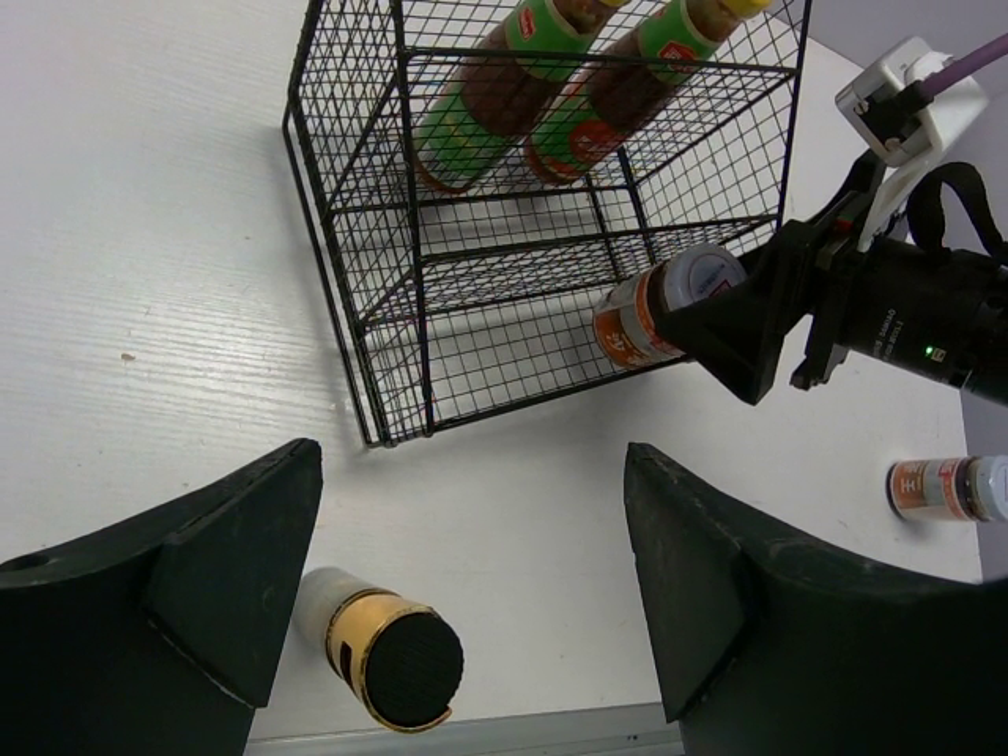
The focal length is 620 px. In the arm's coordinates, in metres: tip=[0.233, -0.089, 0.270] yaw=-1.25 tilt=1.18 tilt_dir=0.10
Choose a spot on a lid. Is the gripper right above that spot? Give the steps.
Lid: at (701, 271)
Going straight down, the gripper lands at: (282, 501)
Gap right in the picture ≈ 0.204 m
Gap up in the picture ≈ 0.134 m
Picture right, in the arm's axes = (cos(yaw), sin(yaw)) = (cos(-1.25), sin(-1.25)) = (0.315, -0.949)
Picture up, in the arm's axes = (-sin(yaw), cos(yaw)) = (0.949, 0.315)
Move = gap right × picture right + gap up × picture up = 0.204 × (0.315, -0.949) + 0.134 × (0.949, 0.315) = (0.191, -0.151) m
Target = tip + move = (0.233, -0.089) + (0.191, -0.151) = (0.424, -0.240) m
Length of the move = √(0.191² + (-0.151)²) = 0.243 m
Lined up (within 0.02 m)? 0.243 ≥ 0.02, so no
